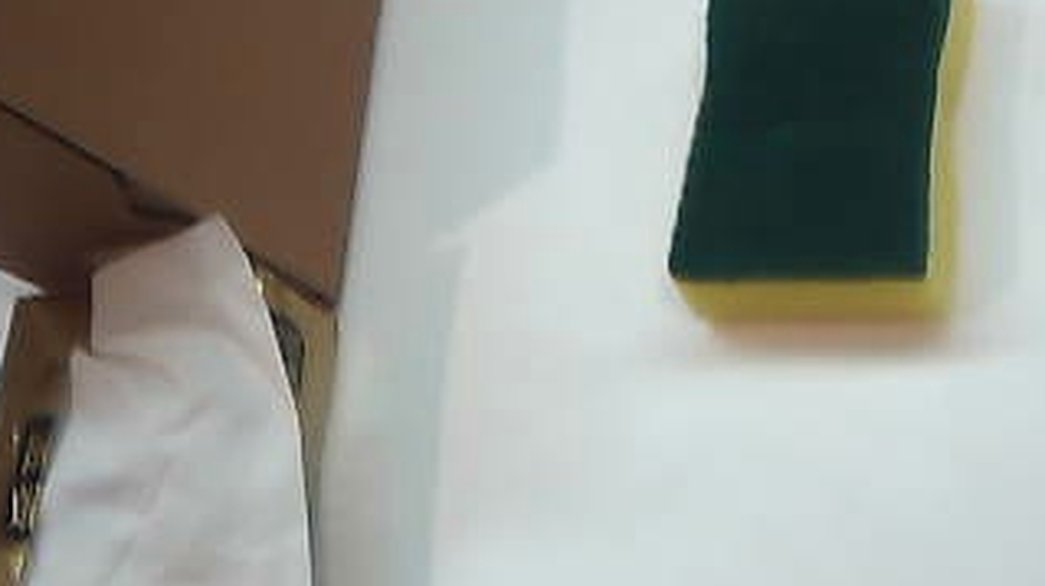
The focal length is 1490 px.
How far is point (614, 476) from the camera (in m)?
0.423
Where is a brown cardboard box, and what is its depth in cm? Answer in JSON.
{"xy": [67, 18], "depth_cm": 40.9}
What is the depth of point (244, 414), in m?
0.429
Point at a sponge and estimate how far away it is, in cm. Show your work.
Pixel: (814, 191)
Opposite edges: (700, 120), (948, 140)
Apparent size = √((948 − 700)² + (140 − 120)²) = 249 px
Actual size ≈ 6.8 cm
Depth = focal length × actual size ÷ apparent size = 1490 × 6.8 ÷ 249 = 40.7 cm
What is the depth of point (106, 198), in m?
0.433
